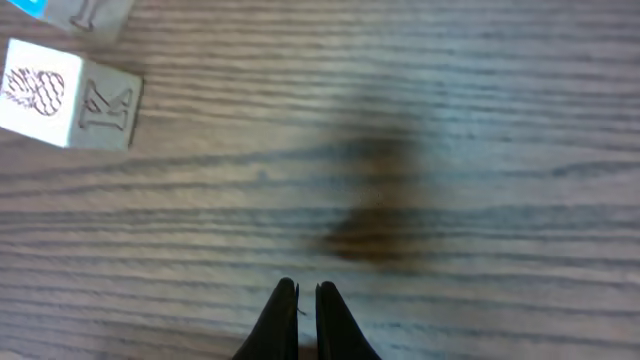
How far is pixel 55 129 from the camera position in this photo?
108mm

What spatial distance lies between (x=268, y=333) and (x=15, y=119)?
117mm

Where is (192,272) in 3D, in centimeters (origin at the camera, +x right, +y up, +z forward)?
(-5.1, -3.9, 13.3)

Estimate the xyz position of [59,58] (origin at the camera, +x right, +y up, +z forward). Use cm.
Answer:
(-8.5, 4.0, 10.6)

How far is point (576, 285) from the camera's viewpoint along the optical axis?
0.343 feet

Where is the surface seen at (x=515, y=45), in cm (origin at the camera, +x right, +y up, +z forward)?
(6.5, 4.4, 10.5)

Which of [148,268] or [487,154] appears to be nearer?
[487,154]

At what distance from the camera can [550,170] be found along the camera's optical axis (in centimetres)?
10.5

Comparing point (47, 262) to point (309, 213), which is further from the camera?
point (47, 262)

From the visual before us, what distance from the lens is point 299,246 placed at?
0.12 metres

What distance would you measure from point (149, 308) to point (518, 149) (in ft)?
0.51

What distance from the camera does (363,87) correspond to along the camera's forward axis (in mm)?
116

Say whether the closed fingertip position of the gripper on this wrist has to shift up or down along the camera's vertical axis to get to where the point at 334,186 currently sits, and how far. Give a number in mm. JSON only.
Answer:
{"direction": "up", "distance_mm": 32}

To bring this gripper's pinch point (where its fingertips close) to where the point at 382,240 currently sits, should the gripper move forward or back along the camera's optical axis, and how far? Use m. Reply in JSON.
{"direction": "forward", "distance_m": 0.022}

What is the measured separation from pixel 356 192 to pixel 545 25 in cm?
8.2

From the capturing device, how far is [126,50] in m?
0.14

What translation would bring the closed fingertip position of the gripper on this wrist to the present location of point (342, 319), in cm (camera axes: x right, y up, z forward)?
(0.6, 0.4, -2.5)

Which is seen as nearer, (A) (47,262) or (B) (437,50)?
(B) (437,50)

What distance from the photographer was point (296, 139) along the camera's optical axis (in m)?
0.12

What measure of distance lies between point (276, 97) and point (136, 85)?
0.193 feet

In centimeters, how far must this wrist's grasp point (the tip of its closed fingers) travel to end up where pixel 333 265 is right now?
2.7

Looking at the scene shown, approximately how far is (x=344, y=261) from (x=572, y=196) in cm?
7.8

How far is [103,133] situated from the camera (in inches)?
4.78

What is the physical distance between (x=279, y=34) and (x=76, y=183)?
0.11 meters

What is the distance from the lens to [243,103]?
0.13 metres
